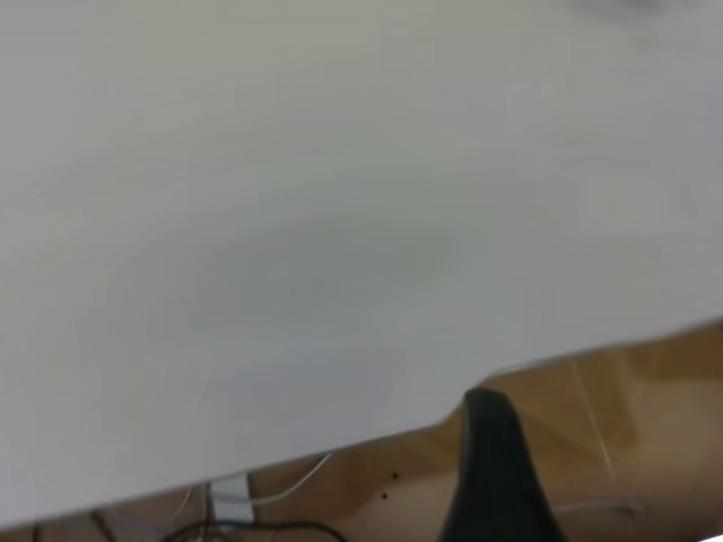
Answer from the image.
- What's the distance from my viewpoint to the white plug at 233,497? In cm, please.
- 116.2 cm
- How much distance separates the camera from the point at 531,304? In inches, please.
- 17.4 in
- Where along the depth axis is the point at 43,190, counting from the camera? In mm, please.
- 464 mm
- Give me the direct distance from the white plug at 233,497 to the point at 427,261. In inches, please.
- 33.4 in
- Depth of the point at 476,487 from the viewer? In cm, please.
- 9.2 cm
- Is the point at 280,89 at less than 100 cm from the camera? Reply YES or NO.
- YES
